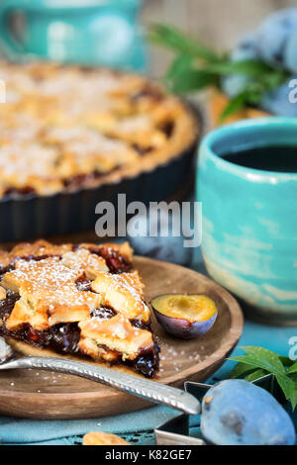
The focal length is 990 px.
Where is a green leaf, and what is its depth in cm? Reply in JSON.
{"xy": [180, 42], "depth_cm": 67.1}
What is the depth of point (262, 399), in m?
0.387
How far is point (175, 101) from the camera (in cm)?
70.9
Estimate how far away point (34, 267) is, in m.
0.456
